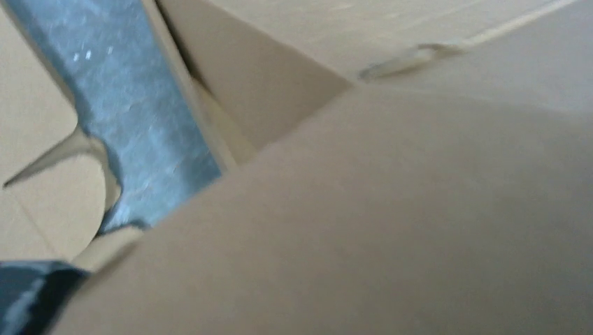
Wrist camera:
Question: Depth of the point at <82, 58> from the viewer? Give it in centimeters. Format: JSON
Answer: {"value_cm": 20.3}

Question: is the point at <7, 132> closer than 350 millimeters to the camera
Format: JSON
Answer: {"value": true}

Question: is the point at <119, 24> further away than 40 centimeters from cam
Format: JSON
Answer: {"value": false}

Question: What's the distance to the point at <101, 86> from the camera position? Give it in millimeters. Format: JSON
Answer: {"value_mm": 207}

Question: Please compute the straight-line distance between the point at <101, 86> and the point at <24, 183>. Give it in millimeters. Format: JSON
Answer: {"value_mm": 76}

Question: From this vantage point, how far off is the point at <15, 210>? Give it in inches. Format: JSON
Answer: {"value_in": 7.0}

